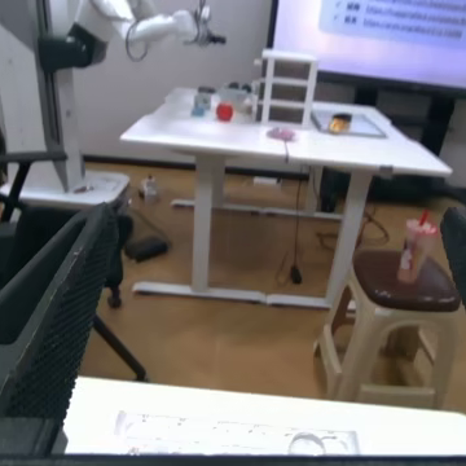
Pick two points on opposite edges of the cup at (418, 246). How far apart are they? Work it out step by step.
Real size ≈ 18.5 cm
Endpoints: (412, 282), (423, 222)
Size in the image = √((423 − 412)² + (282 − 222)²) = 61 px
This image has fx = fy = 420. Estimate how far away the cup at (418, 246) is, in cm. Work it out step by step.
Depth = focal length × real size ÷ size in the image = 420 × 18.5 ÷ 61 = 127.4 cm
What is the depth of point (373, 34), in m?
2.548
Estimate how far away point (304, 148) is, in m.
1.559
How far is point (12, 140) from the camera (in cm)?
191.4
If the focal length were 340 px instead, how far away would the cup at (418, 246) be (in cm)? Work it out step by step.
Depth = focal length × real size ÷ size in the image = 340 × 18.5 ÷ 61 = 103.1 cm
